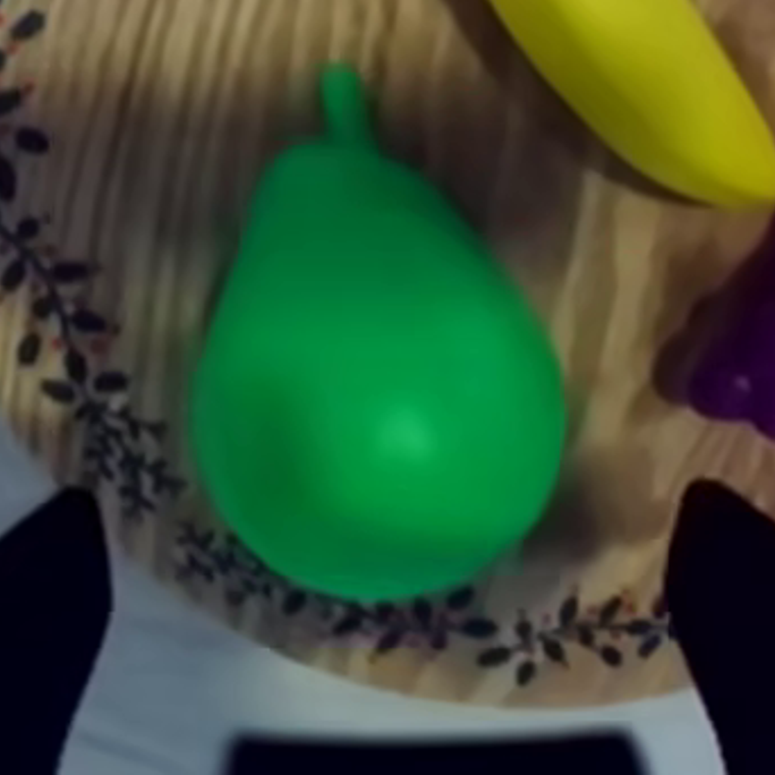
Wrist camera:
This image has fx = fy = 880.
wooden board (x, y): (141, 62)
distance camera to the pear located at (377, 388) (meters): 0.136
